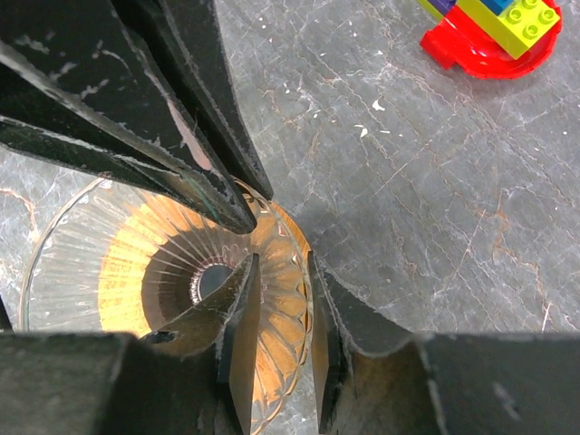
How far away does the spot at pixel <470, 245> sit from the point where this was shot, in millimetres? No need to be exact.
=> 316
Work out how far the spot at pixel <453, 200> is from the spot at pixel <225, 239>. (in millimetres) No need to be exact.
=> 216
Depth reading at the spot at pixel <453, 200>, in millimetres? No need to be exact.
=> 319
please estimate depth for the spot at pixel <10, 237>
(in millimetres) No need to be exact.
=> 324
